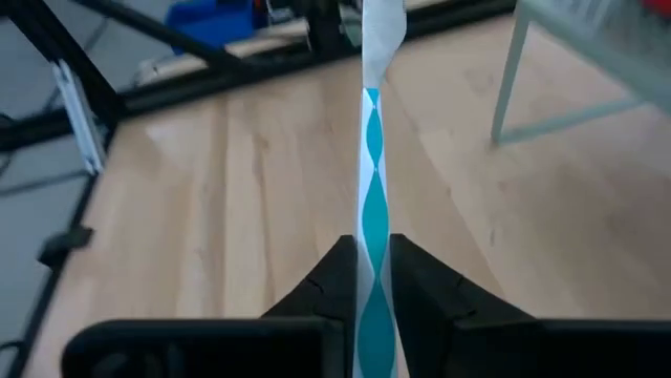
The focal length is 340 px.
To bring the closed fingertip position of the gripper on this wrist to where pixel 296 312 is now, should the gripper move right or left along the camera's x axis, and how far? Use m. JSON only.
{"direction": "left", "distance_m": 0.018}

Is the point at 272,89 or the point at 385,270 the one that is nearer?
the point at 385,270

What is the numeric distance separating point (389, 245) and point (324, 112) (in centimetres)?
38.8

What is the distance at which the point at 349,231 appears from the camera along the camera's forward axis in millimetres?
332

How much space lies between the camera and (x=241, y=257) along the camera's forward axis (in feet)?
1.101

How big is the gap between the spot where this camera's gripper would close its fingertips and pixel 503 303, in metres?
0.051

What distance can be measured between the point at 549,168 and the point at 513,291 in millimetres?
144

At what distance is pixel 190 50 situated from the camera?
48.8 cm

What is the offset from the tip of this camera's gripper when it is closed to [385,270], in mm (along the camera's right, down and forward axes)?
(3, 3, -17)

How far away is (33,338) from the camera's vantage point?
0.320 metres

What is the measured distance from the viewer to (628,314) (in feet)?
0.799

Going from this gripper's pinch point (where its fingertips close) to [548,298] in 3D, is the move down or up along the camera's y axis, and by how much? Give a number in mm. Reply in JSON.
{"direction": "down", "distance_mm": 66}

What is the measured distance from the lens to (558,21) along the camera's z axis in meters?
0.228

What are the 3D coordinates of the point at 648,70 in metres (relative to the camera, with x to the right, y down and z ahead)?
(0.168, -0.065, 0.181)

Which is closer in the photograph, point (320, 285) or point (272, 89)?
point (320, 285)

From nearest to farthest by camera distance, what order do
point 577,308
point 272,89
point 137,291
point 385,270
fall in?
point 385,270 < point 577,308 < point 137,291 < point 272,89

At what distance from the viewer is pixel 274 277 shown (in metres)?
0.315

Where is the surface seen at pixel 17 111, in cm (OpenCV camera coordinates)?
(-56.5, -13.8, 58.8)

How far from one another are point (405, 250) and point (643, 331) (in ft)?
0.193

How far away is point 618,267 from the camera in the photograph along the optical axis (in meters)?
0.266

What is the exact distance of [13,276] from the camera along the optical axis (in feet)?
1.237

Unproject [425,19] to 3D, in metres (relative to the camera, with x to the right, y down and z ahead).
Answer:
(0.145, -0.281, 0.552)

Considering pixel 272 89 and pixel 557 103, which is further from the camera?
pixel 272 89

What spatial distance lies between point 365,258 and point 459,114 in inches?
14.43

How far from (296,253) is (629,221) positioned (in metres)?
0.298

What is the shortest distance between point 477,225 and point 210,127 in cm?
38.5

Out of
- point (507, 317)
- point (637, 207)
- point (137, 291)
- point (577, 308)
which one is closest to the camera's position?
point (507, 317)
